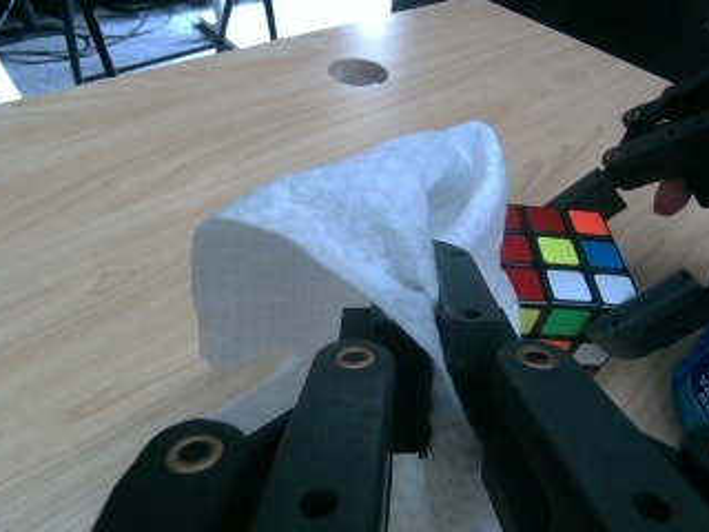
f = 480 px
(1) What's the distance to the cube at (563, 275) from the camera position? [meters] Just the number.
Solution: 0.177
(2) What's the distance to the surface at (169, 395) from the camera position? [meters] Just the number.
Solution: 0.196
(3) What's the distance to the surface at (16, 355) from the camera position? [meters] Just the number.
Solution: 0.203
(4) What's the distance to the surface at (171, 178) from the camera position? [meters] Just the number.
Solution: 0.288
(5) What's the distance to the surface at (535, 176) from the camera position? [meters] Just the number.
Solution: 0.316
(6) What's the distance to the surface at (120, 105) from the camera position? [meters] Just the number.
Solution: 0.338
